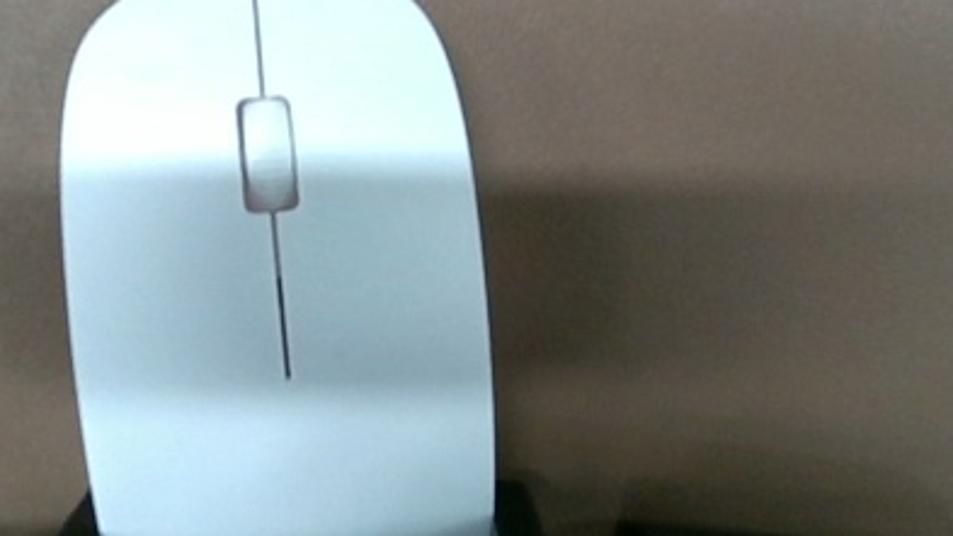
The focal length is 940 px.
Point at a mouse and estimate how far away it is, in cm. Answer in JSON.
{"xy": [275, 246], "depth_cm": 13.3}
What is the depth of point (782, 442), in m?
0.161
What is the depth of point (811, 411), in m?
0.161
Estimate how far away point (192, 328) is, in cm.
13.2
